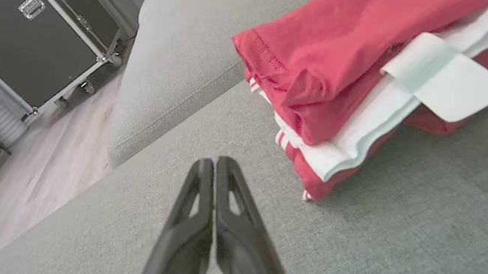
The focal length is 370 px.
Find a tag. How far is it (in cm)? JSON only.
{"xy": [447, 80], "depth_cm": 15.6}
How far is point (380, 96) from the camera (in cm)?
18.2
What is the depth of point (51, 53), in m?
2.477
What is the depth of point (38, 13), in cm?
234.4
